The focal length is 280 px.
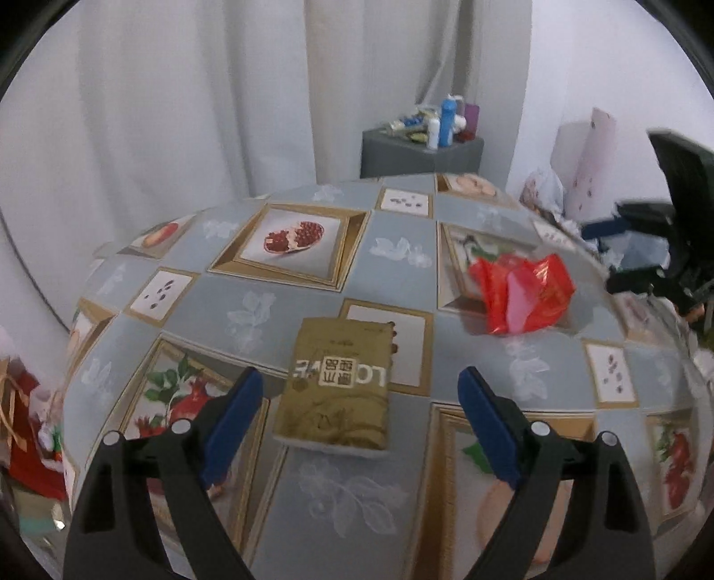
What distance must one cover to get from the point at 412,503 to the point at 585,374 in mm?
164

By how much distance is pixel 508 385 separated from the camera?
15.5 cm

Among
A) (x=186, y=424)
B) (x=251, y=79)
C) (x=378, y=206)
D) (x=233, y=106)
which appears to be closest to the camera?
(x=186, y=424)

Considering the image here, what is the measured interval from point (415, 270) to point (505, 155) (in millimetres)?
1236

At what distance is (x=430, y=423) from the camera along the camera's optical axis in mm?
142

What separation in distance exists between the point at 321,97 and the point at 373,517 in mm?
961

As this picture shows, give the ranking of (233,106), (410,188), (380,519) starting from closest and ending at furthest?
(380,519), (410,188), (233,106)

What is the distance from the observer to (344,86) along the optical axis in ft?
2.246

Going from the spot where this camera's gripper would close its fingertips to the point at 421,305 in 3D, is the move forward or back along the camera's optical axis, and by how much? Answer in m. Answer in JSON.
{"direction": "forward", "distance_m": 0.073}

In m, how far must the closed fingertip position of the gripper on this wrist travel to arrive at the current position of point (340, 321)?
0.035

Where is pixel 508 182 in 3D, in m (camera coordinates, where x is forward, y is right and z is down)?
(1.127, 0.750, -0.581)

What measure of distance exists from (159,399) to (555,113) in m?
1.830

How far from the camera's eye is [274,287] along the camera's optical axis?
0.217 meters

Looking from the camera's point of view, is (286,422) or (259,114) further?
(259,114)

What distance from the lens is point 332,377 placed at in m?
0.132

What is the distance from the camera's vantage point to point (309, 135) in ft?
2.507

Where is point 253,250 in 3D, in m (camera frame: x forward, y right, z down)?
(0.252, -0.101, -0.047)

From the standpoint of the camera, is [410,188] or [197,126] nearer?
[410,188]

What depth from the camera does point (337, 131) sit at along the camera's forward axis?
0.794 meters

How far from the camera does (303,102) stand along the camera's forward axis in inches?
26.56

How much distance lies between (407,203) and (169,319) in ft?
0.939

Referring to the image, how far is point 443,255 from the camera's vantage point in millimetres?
247

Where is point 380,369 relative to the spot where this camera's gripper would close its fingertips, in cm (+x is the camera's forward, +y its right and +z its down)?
(0.5, 1.2, 0.1)

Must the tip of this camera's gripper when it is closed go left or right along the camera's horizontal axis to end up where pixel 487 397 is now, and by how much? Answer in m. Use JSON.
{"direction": "right", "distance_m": 0.047}

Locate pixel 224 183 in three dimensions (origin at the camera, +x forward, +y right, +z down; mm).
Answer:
(763, -431, -379)

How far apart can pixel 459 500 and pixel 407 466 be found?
0.036 meters

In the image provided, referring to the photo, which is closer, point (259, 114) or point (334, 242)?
point (334, 242)
